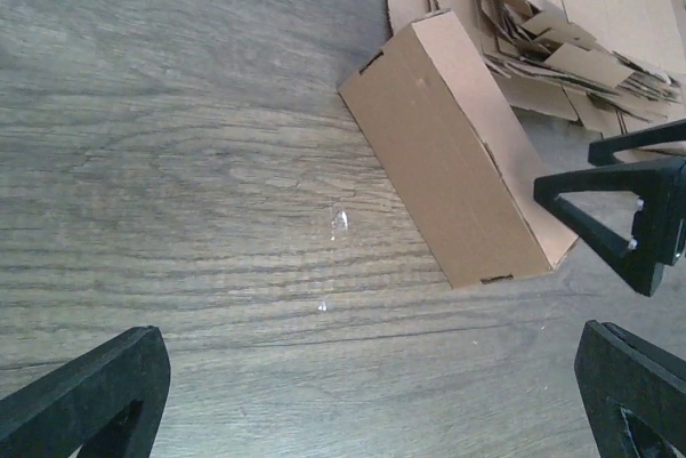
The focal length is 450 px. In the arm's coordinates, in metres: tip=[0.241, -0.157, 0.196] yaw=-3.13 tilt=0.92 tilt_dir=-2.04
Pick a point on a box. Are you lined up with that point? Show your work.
Box: pixel (458, 155)
Spot straight below the gripper: (197, 353)
Gap right in the picture ≈ 0.135 m
Gap up in the picture ≈ 0.119 m
Picture right, in the arm's axes = (cos(yaw), sin(yaw)) = (cos(-3.13), sin(-3.13)) = (-1.000, -0.012)
Picture up, in the arm's axes = (-sin(yaw), cos(yaw)) = (0.012, -1.000)
Move = gap right × picture right + gap up × picture up = 0.135 × (-1.000, -0.012) + 0.119 × (0.012, -1.000) = (-0.134, -0.121) m
Target = tip + move = (0.241, -0.157) + (-0.134, -0.121) = (0.107, -0.278) m
Distance to move = √((-0.134)² + (-0.121)²) = 0.181 m
Lined up (within 0.02 m)? 0.181 ≥ 0.02, so no
